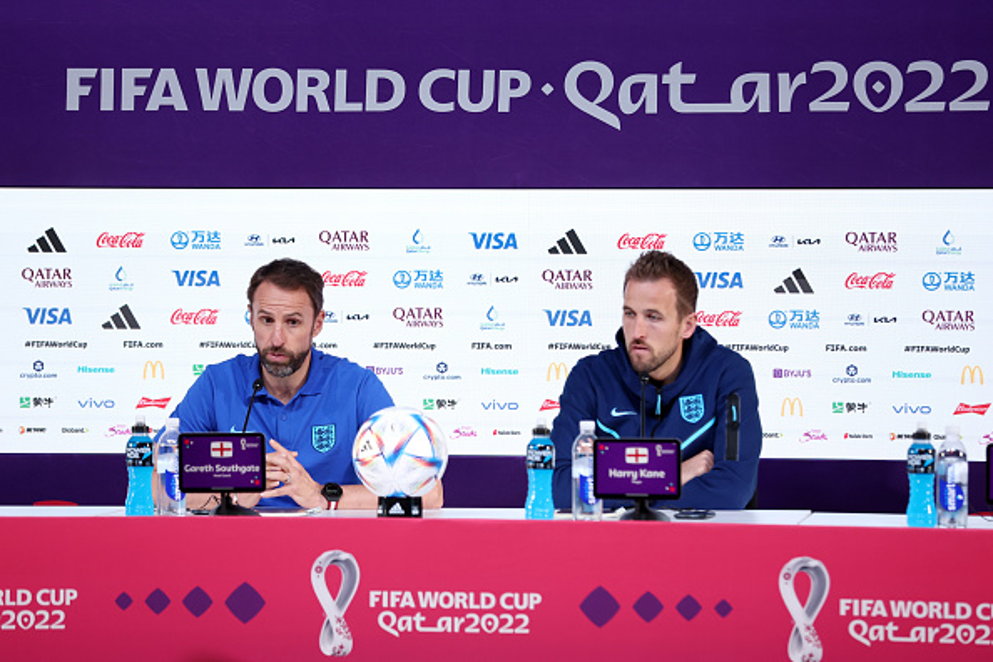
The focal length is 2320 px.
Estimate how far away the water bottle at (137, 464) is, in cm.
629.7
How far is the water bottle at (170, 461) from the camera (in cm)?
645.3
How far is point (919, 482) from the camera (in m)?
5.84
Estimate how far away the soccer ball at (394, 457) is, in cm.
584.8
